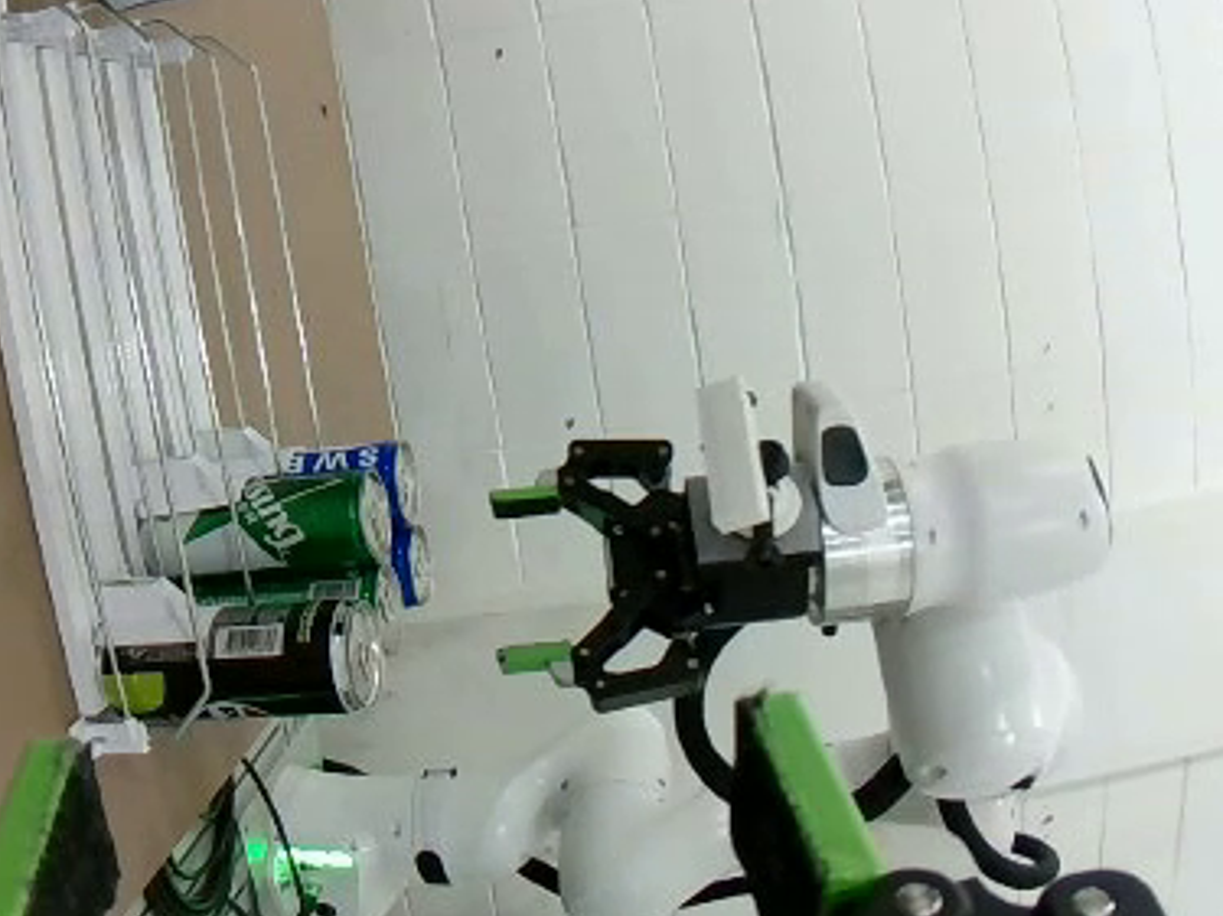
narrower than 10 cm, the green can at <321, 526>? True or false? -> true
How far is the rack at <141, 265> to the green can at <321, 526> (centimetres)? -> Somewhere around 20.3 cm.
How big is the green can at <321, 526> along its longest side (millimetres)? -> Probably 140 mm.
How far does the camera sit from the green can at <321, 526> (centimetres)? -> 60.8 cm or so.
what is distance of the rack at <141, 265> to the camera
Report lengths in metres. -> About 0.690 m from the camera.
